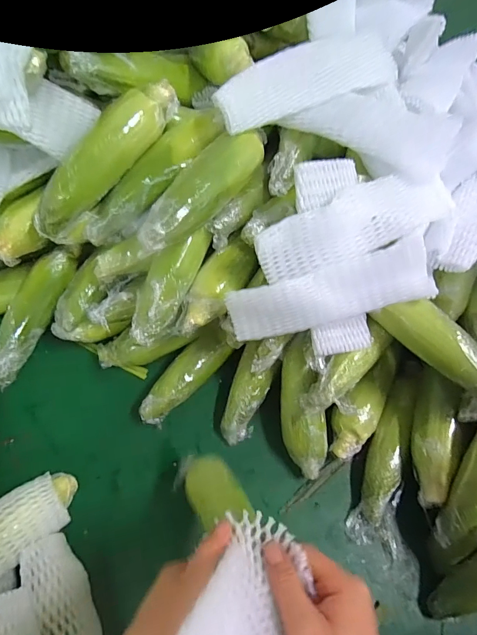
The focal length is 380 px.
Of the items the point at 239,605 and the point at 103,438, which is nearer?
the point at 239,605

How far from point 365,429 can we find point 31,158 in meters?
0.54

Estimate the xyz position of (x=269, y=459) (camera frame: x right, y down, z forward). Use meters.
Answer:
(0.043, 0.195, 0.523)

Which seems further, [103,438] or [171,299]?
[103,438]

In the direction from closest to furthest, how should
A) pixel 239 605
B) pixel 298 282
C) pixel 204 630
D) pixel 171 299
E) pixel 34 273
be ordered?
pixel 204 630 → pixel 239 605 → pixel 298 282 → pixel 171 299 → pixel 34 273

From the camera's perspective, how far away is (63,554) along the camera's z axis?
16.75 inches

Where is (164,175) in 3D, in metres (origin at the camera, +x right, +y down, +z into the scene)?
(-0.090, -0.173, 0.464)

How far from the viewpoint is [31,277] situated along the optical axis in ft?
1.67

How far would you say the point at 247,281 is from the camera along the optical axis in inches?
18.50

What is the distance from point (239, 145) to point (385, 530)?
502 mm

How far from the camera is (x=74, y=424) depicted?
0.52m

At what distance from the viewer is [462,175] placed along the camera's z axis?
0.44 metres

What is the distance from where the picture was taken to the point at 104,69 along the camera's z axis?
43.0 centimetres

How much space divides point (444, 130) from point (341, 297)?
214 mm

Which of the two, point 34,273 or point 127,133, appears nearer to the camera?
point 127,133

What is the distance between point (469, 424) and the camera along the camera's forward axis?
450mm

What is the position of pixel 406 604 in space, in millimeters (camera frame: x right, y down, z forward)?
(201, 345, 456)

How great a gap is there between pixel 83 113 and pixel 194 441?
1.419 feet

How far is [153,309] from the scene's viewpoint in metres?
0.44

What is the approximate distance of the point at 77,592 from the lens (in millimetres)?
407

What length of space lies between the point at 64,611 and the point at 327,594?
0.28 meters

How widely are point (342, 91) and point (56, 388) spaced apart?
0.54m

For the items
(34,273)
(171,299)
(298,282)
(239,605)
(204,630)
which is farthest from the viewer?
(34,273)
